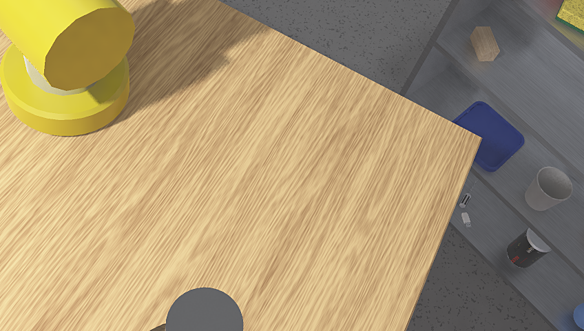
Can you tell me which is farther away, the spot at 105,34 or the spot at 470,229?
The spot at 470,229.
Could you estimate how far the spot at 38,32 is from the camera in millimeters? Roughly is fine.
Around 511 millimetres.
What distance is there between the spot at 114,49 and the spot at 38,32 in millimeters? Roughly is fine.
Around 73 millimetres.
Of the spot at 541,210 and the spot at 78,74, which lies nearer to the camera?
The spot at 78,74.
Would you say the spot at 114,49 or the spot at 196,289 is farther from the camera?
The spot at 114,49.
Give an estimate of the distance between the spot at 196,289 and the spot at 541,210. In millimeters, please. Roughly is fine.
Around 1374 millimetres.
